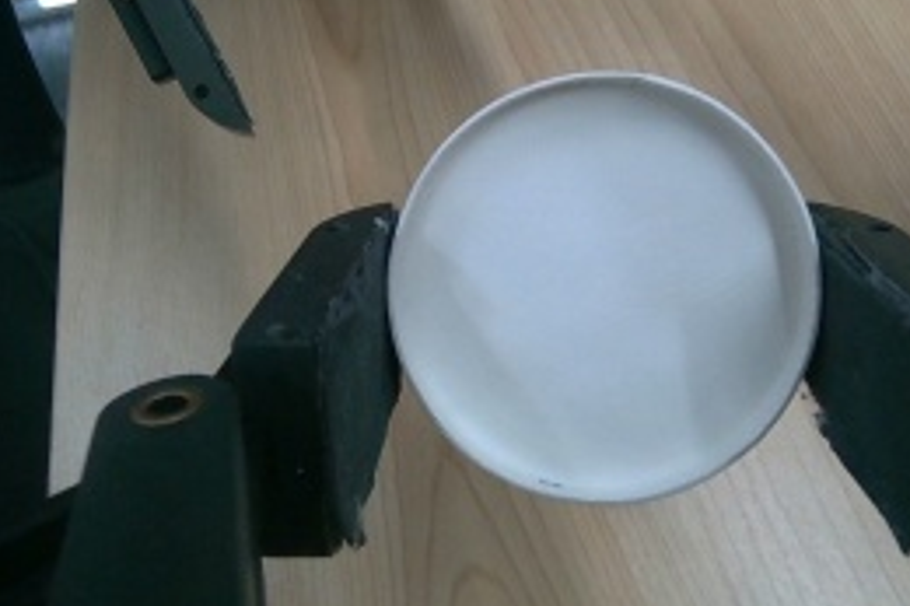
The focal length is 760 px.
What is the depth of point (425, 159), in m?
0.243
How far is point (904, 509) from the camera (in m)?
0.077
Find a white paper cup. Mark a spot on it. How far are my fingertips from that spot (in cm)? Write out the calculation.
Where the fingertips would meet: pixel (590, 260), depth ≈ 11.2 cm
White paper cup: pixel (607, 264), depth ≈ 9.3 cm
Forward = object depth − fingertip depth = 9.3 − 11.2 = -1.9 cm
Right of the fingertips ≈ 0.0 cm
Down from the fingertips ≈ -0.1 cm
Distance = √(forward² + right² + down²) = √((-1.9)² + 0.0² + (-0.1)²) = 1.9 cm
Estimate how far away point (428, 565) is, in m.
0.180
